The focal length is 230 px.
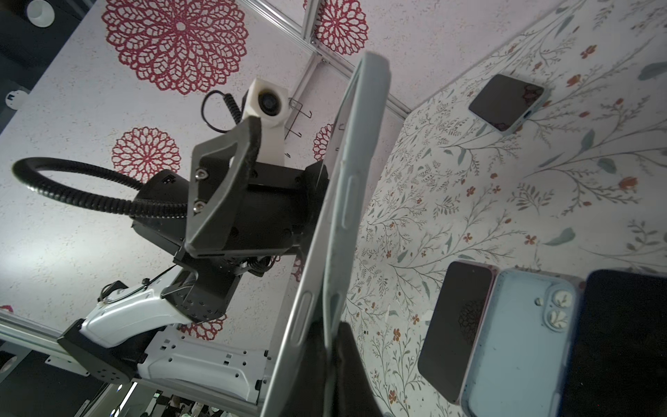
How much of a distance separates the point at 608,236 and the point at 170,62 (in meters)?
0.96

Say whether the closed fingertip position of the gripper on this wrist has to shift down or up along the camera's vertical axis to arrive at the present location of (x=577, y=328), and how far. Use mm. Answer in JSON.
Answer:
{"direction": "down", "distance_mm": 46}

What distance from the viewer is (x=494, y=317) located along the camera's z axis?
0.841 feet

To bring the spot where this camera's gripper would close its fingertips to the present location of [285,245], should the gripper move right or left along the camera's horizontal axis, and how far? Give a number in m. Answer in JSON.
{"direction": "left", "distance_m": 0.034}

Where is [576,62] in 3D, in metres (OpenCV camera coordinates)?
(0.330, -0.176, 0.314)

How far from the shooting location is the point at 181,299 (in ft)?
0.86

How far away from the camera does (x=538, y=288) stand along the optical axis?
0.23 meters

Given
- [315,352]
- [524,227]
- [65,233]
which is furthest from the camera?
[65,233]

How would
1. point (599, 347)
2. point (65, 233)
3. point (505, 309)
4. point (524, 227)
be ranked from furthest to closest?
1. point (65, 233)
2. point (524, 227)
3. point (505, 309)
4. point (599, 347)

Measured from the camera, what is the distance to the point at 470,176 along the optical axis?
1.302 ft

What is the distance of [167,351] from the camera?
1.244ft

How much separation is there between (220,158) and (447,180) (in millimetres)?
418

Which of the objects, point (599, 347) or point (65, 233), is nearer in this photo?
point (599, 347)

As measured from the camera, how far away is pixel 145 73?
2.194 ft

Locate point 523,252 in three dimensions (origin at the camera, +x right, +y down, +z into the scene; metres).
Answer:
(0.216, 0.053, 0.263)

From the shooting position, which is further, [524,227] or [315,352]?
[524,227]

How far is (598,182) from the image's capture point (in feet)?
0.76

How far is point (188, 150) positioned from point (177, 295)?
551 mm

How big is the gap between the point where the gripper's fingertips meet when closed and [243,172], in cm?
8.3

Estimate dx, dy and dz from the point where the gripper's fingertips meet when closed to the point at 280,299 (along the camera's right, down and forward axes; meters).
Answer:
(-0.160, 0.238, 0.647)

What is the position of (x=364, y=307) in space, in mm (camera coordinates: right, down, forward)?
(72, 212, 503)

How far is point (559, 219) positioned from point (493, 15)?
464 millimetres

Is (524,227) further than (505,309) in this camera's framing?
Yes

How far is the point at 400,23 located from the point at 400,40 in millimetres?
45

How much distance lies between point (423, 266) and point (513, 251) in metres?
0.14

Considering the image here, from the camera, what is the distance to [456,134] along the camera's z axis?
493 millimetres

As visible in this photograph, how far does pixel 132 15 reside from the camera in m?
0.67
